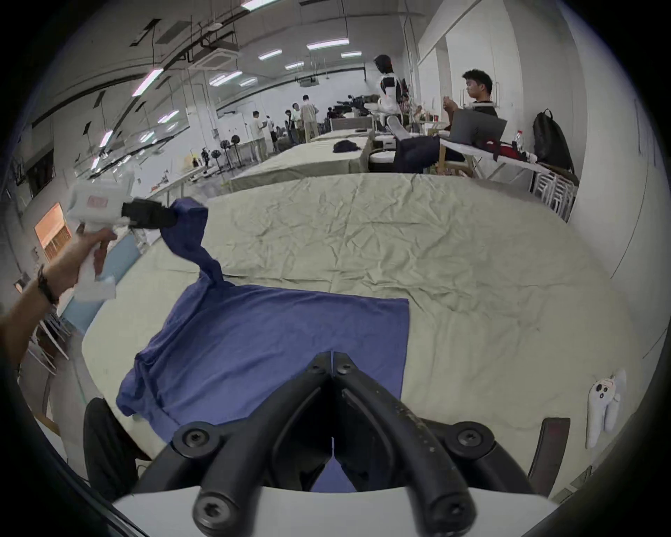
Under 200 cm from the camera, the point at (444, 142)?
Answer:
Yep.
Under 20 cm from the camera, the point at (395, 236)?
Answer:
Nope.
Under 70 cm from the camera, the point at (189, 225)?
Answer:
Yep.
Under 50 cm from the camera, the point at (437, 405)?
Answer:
Yep.
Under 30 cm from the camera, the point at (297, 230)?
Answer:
Nope.
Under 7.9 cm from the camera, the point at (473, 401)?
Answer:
Nope.
